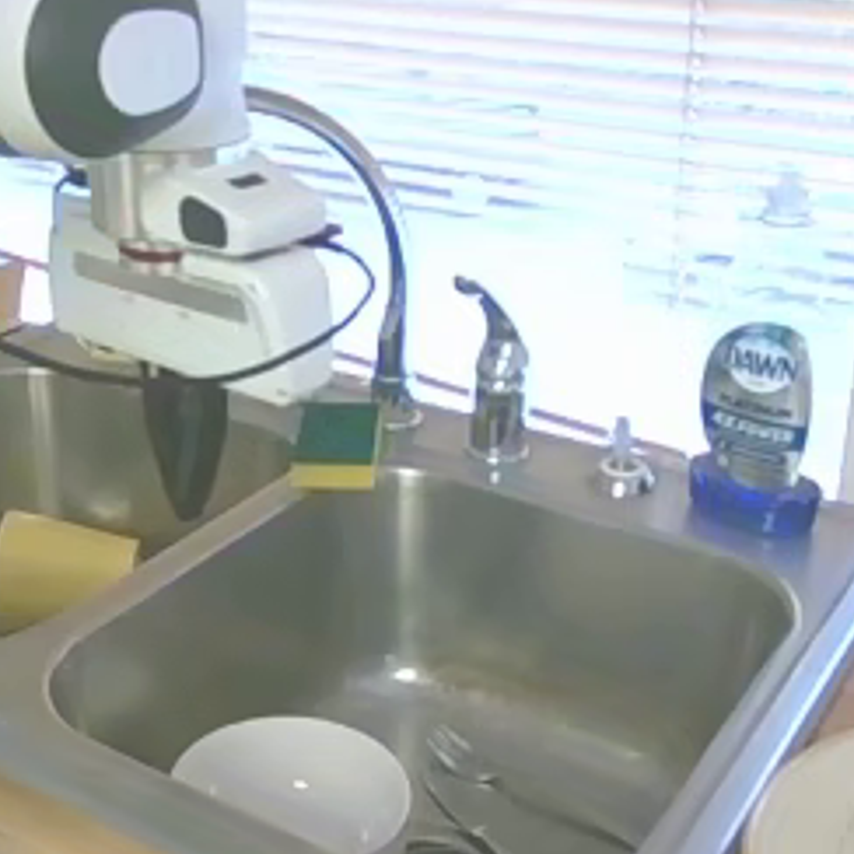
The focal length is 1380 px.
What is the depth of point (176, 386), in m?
0.755
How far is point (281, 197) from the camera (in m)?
0.683
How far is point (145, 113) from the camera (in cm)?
61.2
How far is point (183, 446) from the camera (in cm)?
76.8
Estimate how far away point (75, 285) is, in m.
0.781
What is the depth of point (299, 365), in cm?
68.7
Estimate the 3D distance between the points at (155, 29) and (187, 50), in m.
0.026
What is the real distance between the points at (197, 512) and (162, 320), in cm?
12.1
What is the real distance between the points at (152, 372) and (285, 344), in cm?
11.9
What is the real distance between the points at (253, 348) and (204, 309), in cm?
4.1
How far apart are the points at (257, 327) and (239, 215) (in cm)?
5.5
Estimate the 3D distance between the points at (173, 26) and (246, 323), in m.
0.148
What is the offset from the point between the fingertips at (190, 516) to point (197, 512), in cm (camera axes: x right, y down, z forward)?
0.5, -0.2, -0.9
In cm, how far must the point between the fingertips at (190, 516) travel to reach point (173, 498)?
1.8
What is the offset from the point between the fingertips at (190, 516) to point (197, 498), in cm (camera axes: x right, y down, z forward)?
0.6, -1.1, -1.4
